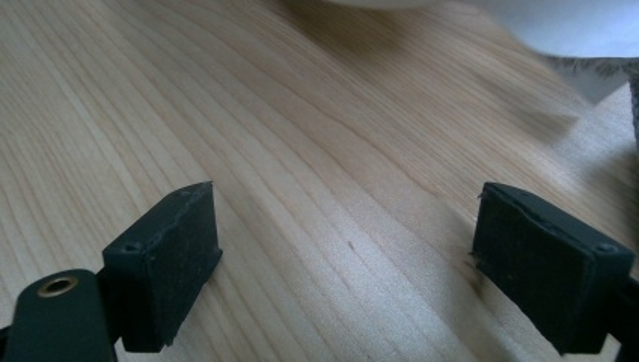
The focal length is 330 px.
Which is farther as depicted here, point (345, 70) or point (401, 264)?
point (345, 70)

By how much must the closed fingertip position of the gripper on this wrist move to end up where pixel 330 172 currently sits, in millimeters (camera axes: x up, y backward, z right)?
(9, -2, -5)

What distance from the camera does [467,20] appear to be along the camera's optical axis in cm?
15.4

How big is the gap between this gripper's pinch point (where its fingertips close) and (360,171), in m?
0.012

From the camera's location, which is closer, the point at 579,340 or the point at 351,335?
the point at 579,340

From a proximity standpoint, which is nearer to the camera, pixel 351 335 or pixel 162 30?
pixel 351 335

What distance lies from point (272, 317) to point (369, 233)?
38 millimetres

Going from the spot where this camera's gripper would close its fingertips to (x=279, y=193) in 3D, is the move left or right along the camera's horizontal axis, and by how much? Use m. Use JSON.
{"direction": "left", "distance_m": 0.022}

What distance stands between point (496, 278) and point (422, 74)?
86 mm

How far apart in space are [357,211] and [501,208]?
0.043m

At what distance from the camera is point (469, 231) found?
0.103 meters

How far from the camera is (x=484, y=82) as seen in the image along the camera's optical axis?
0.442 feet

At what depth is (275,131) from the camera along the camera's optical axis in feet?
0.403

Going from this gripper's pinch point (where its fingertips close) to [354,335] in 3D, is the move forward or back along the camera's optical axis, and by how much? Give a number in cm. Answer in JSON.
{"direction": "back", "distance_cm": 2.3}

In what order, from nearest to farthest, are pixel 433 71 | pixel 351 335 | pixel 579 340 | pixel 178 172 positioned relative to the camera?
1. pixel 579 340
2. pixel 351 335
3. pixel 178 172
4. pixel 433 71

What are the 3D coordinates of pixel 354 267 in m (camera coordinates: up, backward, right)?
(-0.026, -0.098, 0.011)

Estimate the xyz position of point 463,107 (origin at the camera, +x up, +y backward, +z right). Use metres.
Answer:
(0.029, -0.128, 0.057)

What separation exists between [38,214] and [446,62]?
0.535ft

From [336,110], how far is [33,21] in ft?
0.500

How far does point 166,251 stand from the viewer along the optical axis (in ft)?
0.206

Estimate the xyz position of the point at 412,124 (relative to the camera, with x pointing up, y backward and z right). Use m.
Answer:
(0.021, -0.124, 0.035)

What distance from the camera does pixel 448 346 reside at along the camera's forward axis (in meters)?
0.088

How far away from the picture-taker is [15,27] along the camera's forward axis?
15.2cm

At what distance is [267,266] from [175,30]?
0.120m

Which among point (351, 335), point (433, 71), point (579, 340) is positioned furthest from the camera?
point (433, 71)

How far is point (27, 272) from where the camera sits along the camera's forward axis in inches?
3.85

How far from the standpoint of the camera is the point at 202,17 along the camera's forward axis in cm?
15.6
